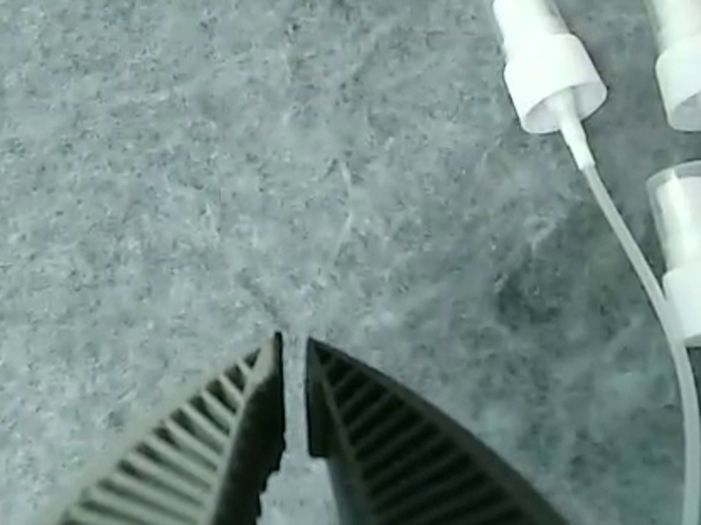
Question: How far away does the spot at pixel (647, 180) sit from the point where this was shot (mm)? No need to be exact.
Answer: 170 millimetres.

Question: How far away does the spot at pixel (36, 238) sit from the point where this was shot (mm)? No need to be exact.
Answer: 208 millimetres.

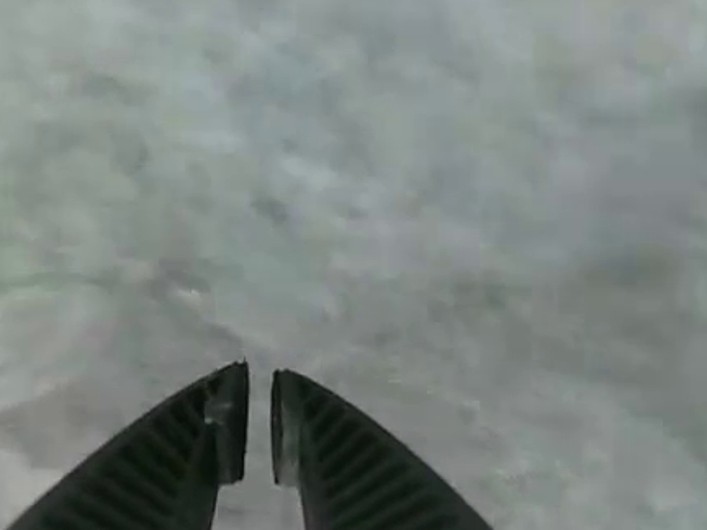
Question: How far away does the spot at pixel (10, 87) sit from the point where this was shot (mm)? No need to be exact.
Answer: 122 millimetres.

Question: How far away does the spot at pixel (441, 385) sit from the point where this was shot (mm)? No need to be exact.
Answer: 146 millimetres.

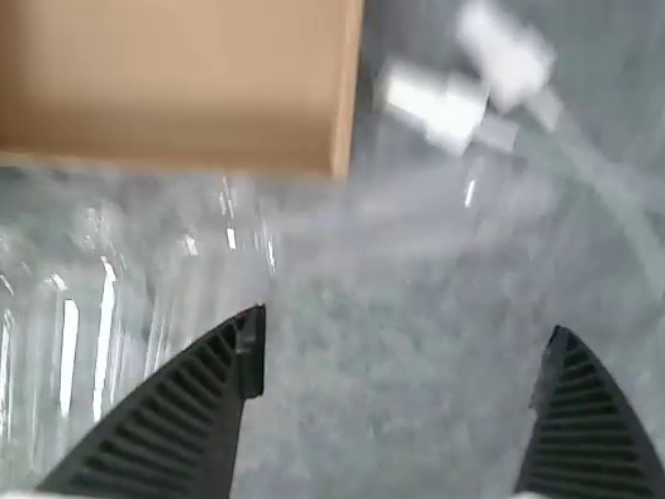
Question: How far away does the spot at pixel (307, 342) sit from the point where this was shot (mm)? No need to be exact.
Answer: 261 millimetres.

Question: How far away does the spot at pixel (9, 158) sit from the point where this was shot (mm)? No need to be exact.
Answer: 226 millimetres.

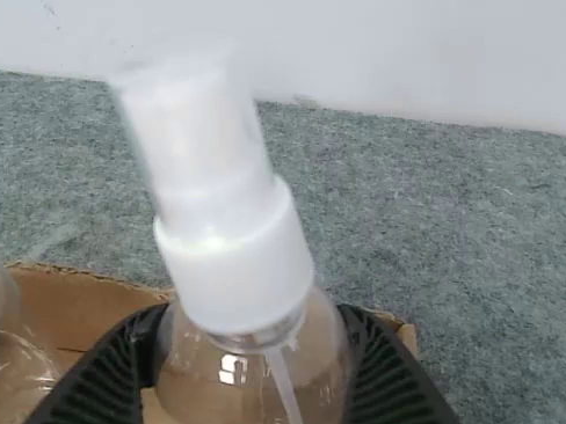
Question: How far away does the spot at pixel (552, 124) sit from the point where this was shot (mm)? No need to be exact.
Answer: 445 millimetres.

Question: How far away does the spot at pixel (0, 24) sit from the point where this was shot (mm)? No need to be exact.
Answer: 417 millimetres.

